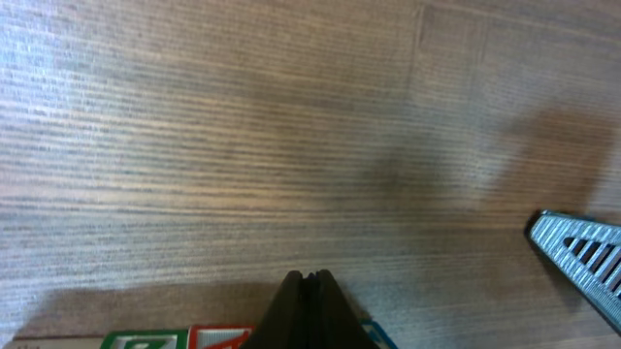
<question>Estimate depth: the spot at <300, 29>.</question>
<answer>About 4.9 inches from the camera.</answer>
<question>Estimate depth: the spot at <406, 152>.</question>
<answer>About 5.8 inches from the camera.</answer>
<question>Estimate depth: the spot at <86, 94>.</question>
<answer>About 4.2 inches from the camera.</answer>
